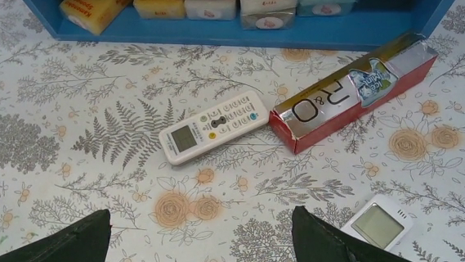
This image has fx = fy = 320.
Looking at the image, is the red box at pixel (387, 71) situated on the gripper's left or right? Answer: Right.
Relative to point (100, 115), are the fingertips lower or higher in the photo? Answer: Lower.
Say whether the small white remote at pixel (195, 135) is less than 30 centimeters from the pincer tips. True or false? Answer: True.
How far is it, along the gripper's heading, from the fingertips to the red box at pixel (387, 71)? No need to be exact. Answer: About 23 centimeters.
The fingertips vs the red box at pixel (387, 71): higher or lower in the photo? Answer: Lower.
